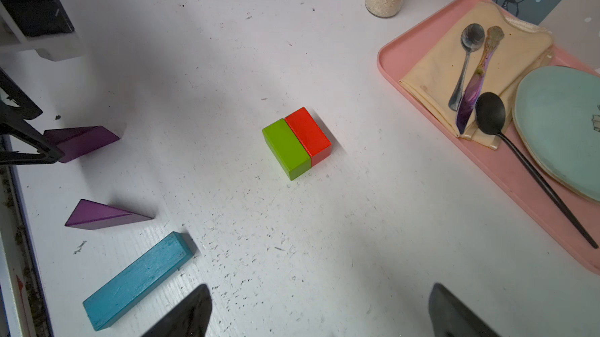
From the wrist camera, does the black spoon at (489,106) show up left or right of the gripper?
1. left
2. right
2
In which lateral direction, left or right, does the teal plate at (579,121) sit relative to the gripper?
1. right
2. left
1
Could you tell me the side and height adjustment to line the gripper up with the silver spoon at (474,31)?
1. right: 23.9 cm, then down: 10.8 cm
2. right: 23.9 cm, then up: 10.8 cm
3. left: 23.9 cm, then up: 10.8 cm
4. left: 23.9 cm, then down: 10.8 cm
2
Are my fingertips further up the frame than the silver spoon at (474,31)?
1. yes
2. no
2
